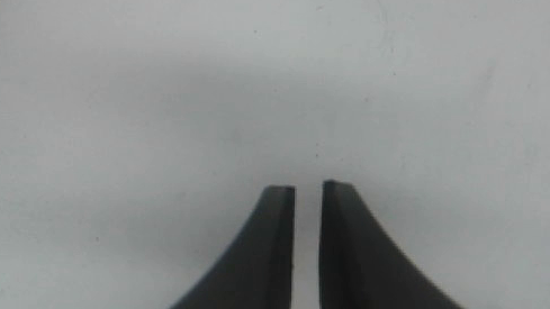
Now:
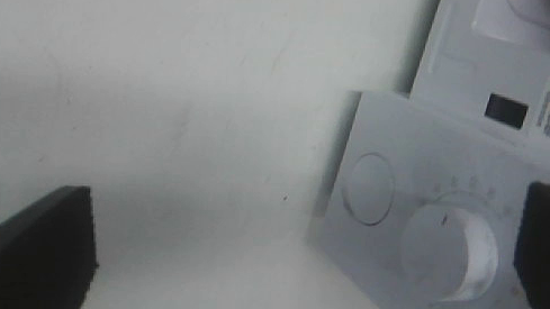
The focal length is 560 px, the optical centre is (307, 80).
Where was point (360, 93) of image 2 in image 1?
out of view
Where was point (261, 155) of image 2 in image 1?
out of view
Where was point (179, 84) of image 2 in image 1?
[488, 38]
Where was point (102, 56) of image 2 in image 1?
[423, 8]
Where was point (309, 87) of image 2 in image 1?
out of view
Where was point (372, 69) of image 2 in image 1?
out of view
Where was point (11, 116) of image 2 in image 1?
[346, 60]
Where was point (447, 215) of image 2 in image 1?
out of view
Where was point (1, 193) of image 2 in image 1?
[333, 129]
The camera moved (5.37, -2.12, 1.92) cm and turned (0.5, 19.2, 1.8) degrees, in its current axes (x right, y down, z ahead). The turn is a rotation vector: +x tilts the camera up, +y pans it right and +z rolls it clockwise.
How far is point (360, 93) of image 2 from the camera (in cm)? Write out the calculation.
Match in image 1: out of view, so can't triangulate
Depth by eye ≈ 32.8 cm
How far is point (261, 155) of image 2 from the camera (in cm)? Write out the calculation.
Match in image 1: out of view, so can't triangulate
Depth by eye ≈ 30.4 cm
